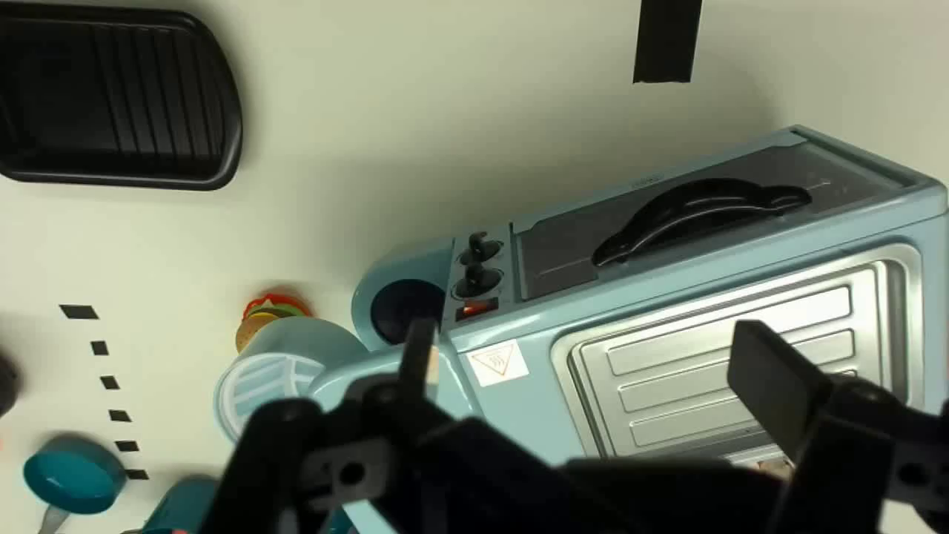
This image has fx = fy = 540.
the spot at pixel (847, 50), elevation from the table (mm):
0
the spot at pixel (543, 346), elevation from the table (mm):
200
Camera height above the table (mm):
505
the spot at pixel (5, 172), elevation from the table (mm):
19
